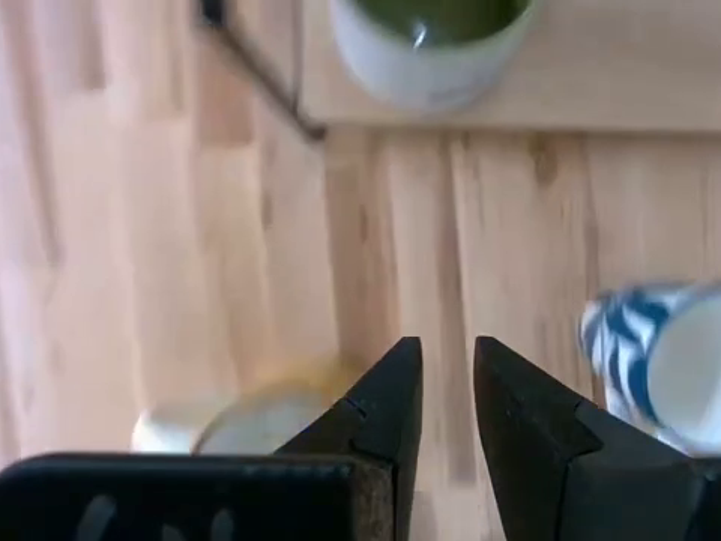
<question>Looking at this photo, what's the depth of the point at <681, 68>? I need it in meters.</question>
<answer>0.273</answer>
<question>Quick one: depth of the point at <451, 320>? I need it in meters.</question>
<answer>0.333</answer>
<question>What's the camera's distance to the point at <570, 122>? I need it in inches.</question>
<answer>10.9</answer>
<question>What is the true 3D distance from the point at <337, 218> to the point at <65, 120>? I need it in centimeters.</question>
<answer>18.8</answer>
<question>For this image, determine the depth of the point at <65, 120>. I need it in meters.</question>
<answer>0.338</answer>
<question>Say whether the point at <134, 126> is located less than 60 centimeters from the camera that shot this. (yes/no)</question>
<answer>yes</answer>
